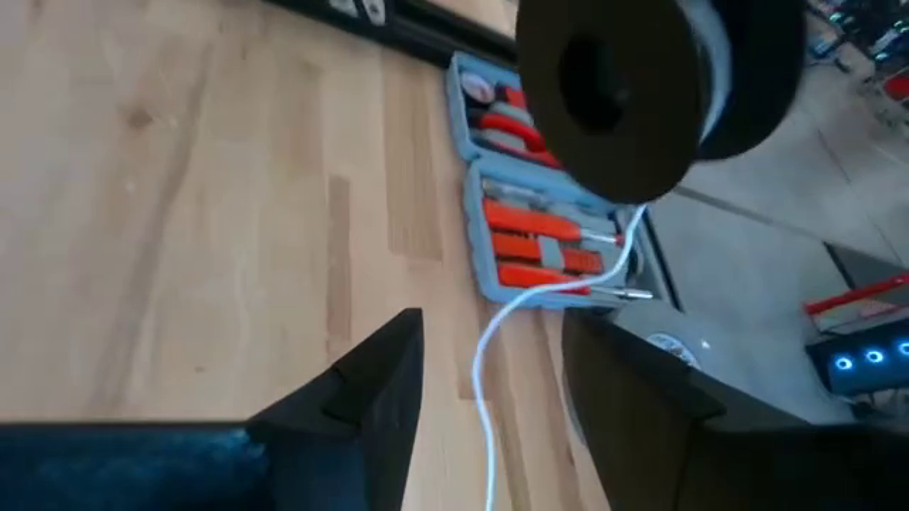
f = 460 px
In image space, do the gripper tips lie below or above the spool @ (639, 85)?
Below

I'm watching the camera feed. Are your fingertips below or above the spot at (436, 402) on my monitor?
Above

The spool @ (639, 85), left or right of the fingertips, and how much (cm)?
Right by 3.2cm

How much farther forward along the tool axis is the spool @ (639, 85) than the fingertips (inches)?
0.6in

